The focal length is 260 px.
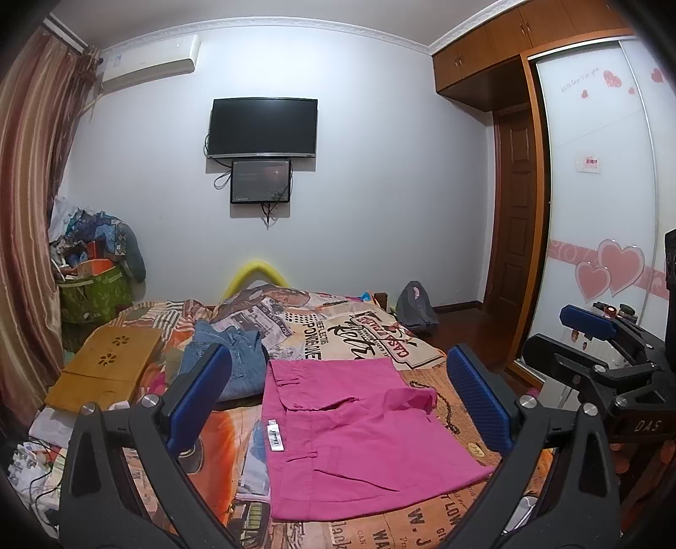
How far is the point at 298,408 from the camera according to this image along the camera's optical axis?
0.409 meters

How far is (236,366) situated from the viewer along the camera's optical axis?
0.550 m

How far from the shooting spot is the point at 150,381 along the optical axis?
1.938 ft

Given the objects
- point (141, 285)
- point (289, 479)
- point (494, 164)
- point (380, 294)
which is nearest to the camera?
point (289, 479)

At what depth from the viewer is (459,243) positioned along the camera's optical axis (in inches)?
87.01

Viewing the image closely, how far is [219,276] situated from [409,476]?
173.4cm

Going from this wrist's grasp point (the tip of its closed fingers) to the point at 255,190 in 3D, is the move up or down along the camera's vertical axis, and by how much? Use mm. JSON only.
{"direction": "up", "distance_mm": 565}

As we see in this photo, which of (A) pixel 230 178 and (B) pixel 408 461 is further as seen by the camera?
(A) pixel 230 178

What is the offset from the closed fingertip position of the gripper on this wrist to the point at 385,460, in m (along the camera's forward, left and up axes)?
(0.157, -0.065, -0.227)

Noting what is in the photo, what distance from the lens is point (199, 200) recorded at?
1.531m

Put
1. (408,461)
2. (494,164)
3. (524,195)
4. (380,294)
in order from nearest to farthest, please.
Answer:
(408,461), (380,294), (524,195), (494,164)

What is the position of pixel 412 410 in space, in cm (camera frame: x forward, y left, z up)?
(43.5, -13.9, -26.6)

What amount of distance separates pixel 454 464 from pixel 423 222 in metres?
1.978

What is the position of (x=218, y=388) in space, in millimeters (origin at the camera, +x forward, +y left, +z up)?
(93, 51, -49)

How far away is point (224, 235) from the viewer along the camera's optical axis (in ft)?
5.391

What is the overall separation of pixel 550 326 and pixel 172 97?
285.6 cm

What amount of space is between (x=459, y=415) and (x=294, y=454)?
35.8 centimetres

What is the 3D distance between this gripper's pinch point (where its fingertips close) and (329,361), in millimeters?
506

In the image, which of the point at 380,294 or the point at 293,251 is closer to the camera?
the point at 380,294

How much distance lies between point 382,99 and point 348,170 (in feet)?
2.256

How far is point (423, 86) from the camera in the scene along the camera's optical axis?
68.72 inches

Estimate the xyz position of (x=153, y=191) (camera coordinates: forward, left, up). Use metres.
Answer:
(1.405, 1.294, 0.559)

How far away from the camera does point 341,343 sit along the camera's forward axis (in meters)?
0.710

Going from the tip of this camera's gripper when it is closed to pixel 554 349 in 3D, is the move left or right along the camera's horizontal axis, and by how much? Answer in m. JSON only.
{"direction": "right", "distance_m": 0.107}

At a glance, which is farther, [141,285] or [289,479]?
[141,285]

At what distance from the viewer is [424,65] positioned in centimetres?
169.2

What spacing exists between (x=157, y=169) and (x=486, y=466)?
2.128m
